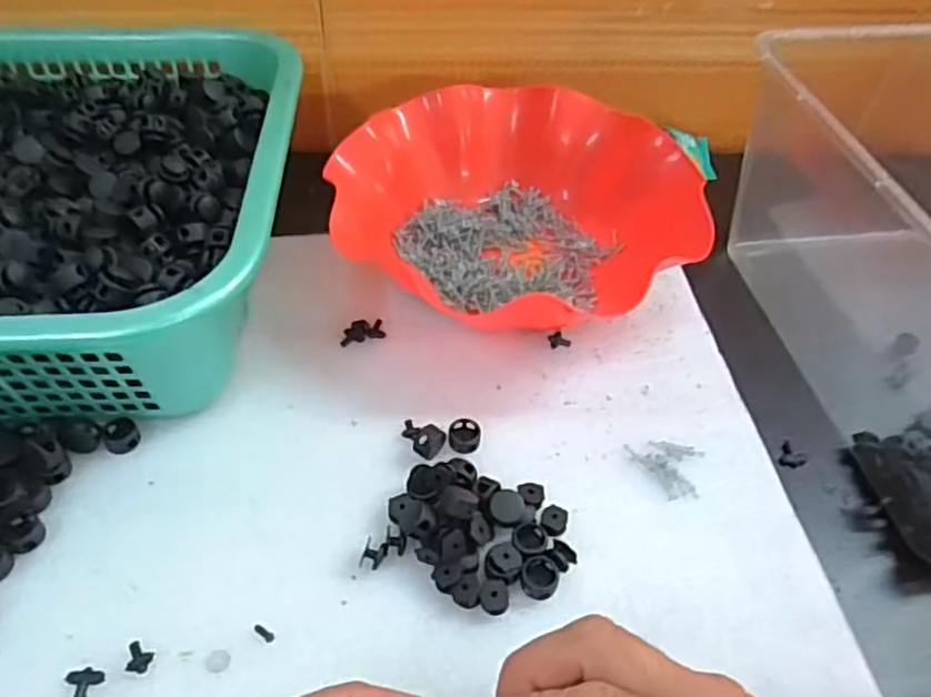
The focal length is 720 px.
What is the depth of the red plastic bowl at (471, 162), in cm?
47.7
